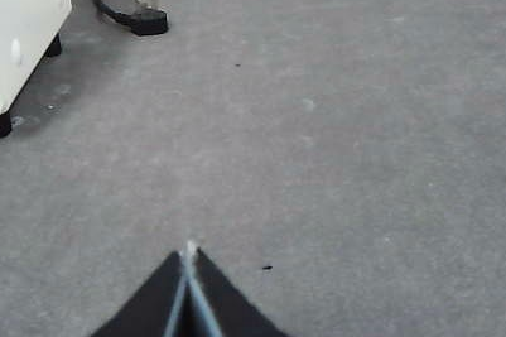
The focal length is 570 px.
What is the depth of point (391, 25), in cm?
54.3
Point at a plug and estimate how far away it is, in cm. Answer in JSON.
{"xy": [149, 22], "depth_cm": 55.6}
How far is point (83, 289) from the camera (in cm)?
28.4
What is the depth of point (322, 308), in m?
0.27
